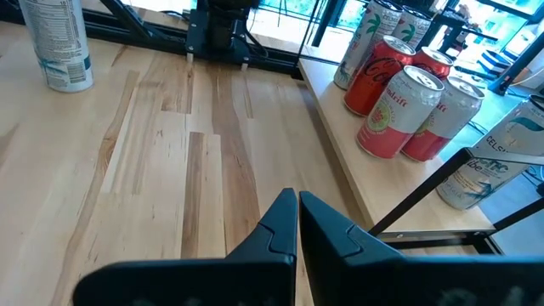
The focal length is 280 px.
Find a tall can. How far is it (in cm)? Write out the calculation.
Location: (456, 110)
Edge pixels: (420, 161), (469, 83)
Size in pixels = sqrt((469 - 420)^2 + (161 - 83)^2) = 92 px
Physical size ≈ 12.4 cm
Distance from the camera = focal length * physical size / size in pixels = 280 * 12.4 / 92 = 37.7 cm
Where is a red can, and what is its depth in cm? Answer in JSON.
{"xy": [393, 53], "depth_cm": 39.7}
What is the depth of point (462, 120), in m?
0.37
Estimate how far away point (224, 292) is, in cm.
3.5
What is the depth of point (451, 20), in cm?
232.8
